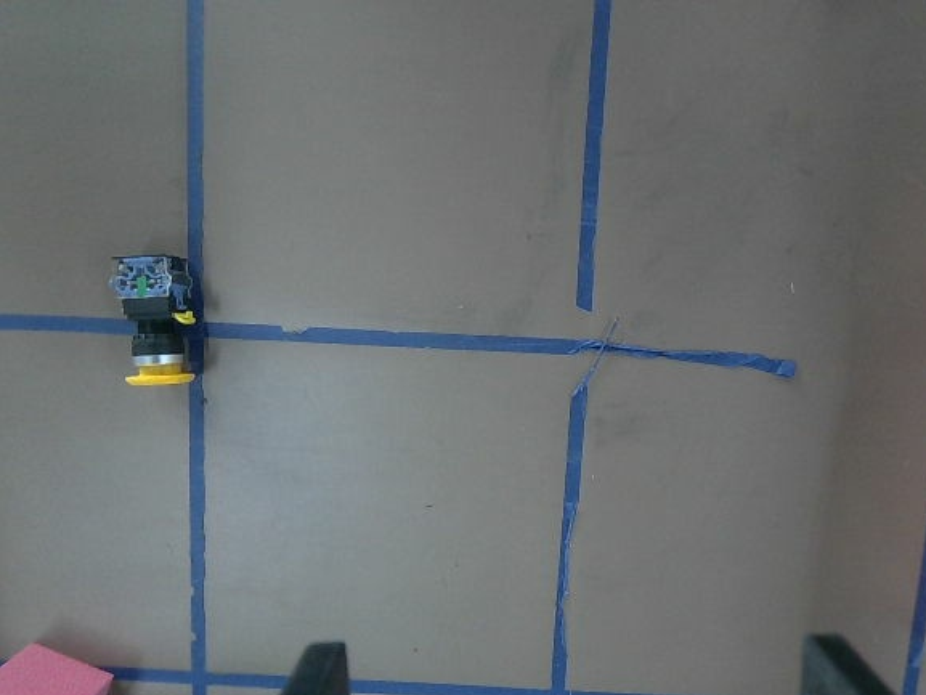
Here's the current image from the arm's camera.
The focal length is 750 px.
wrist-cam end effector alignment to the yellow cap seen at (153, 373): 230 mm to the left, 37 mm up
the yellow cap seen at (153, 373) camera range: 444 mm
